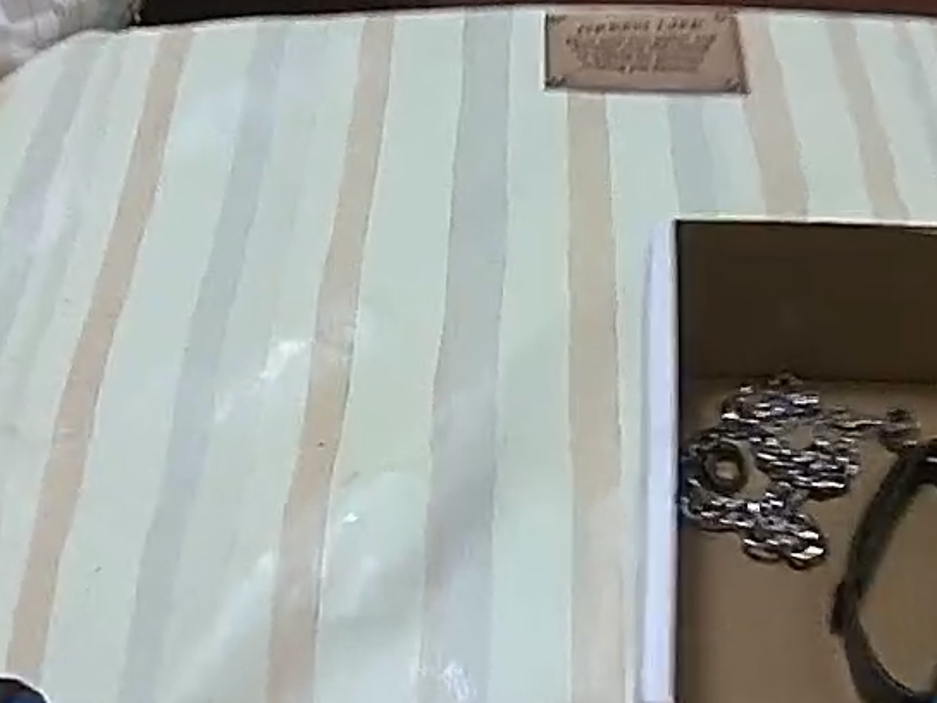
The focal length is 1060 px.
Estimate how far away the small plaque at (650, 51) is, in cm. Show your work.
Physical size: about 7.4 cm
Edges: (546, 51), (741, 51)
Size in the image = 741 - 546 = 195 px
Distance from the camera = focal length * physical size / size in the image = 1060 * 7.4 / 195 = 40.2 cm
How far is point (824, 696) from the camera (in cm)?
25.6
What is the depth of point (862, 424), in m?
0.292
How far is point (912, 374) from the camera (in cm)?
29.4
